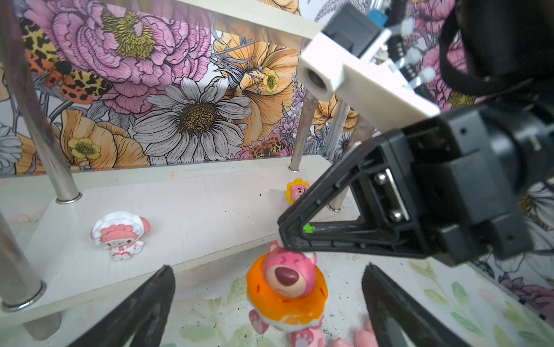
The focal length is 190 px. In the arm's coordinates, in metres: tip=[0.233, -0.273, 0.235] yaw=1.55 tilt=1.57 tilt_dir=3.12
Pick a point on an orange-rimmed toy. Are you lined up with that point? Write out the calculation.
Orange-rimmed toy: at (288, 279)
Going straight down, the gripper lands: below the picture
Gap right in the picture: about 0.017 m
Gap up in the picture: about 0.017 m
Picture right, in the arm's axes = (cos(yaw), sin(yaw)) = (cos(1.55), sin(1.55)) = (0.021, 1.000)
Picture up, in the arm's axes = (-sin(yaw), cos(yaw)) = (-1.000, 0.021)
Move = gap right * picture right + gap up * picture up = 0.017 * (0.021, 1.000) + 0.017 * (-1.000, 0.021) = (-0.017, 0.017) m
Goal = tip + move = (0.233, -0.273) + (-0.017, 0.017) = (0.216, -0.256) m
Length of the move = sqrt((-0.017)^2 + 0.017^2) = 0.024 m
Lined up (within 0.02 m)? 0.024 >= 0.02, so no
